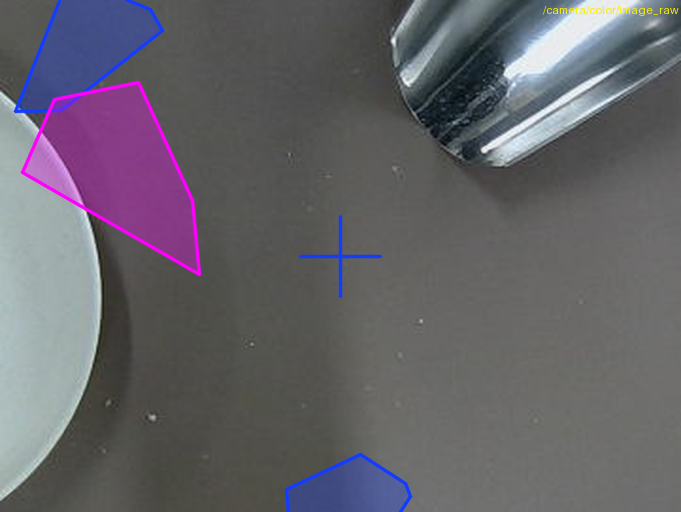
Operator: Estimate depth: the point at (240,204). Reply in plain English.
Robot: Relative to the camera, the point at (240,204) sits at a depth of 36.8 cm.
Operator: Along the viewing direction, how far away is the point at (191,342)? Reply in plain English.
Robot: The point at (191,342) is at a depth of 37.1 cm.
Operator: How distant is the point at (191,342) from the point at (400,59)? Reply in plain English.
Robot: distance from the point at (400,59) to the point at (191,342) is roughly 14.4 cm
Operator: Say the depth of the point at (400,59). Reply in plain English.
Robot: The z-distance from the camera to the point at (400,59) is 34.4 cm.
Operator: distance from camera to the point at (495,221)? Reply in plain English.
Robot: The estimated depth of the point at (495,221) from the camera is 35.2 cm.
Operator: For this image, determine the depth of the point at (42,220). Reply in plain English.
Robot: The distance from the camera to the point at (42,220) is 37.5 cm.
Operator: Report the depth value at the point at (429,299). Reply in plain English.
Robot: In camera coordinates, the point at (429,299) has a depth of 35.6 cm.
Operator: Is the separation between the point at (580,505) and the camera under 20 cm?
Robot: no
